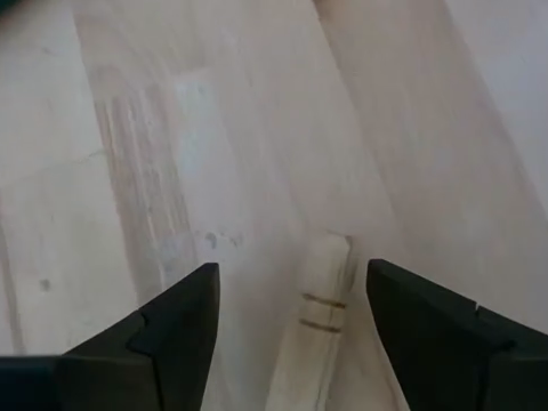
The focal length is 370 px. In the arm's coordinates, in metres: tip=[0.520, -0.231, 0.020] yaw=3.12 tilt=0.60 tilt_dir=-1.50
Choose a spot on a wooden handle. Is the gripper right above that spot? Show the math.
Wooden handle: pixel (307, 352)
Spot straight below the gripper: (289, 277)
Error right in the image ≈ 0.004 m
Error up in the image ≈ -0.023 m
Image right, in the arm's axes = (cos(yaw), sin(yaw)) = (cos(3.12), sin(3.12)) = (-1.000, 0.022)
Image up, in the arm's axes = (-sin(yaw), cos(yaw)) = (-0.022, -1.000)
Move = error right · image right + error up · image up = 0.004 · (-1.000, 0.022) + (-0.023) · (-0.022, -1.000) = (-0.003, 0.023) m
Target = tip + move = (0.520, -0.231) + (-0.003, 0.023) = (0.517, -0.208) m
Distance to move = √((-0.003)² + 0.023²) = 0.023 m
Lined up (within 0.02 m)? 0.023 ≥ 0.02, so no
